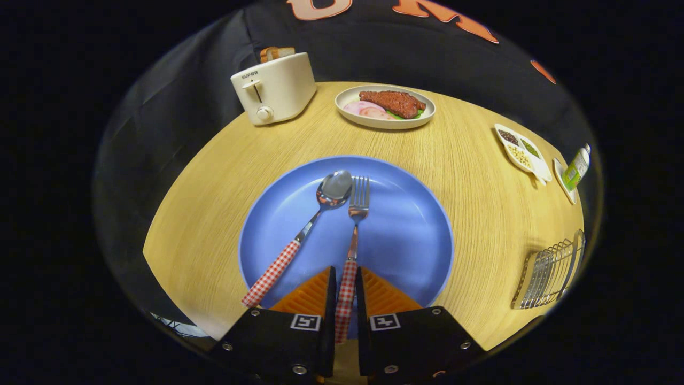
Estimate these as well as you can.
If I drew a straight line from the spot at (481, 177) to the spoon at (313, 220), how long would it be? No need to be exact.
roughly 10in
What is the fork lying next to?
The fork is lying next to a spoon.
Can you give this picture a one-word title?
Tableware
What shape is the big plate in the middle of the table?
The big plate is round.
